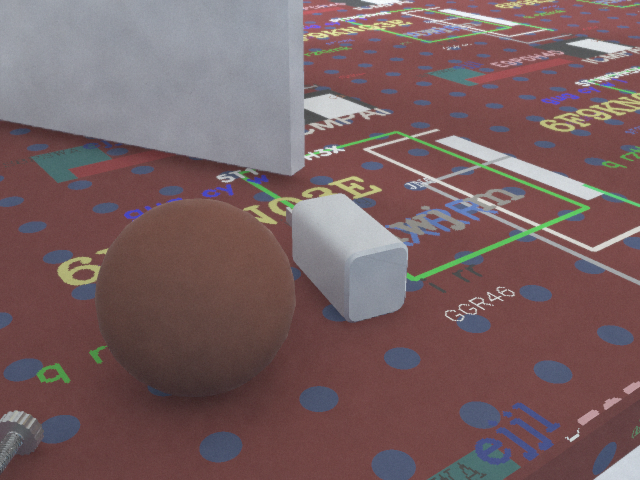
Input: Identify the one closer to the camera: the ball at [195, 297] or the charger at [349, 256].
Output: the ball
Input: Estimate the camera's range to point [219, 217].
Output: 0.193m
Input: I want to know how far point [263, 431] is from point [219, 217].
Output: 0.061m
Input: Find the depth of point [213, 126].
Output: 0.356m
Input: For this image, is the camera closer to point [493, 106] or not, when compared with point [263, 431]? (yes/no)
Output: no
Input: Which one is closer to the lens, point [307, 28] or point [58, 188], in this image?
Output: point [58, 188]
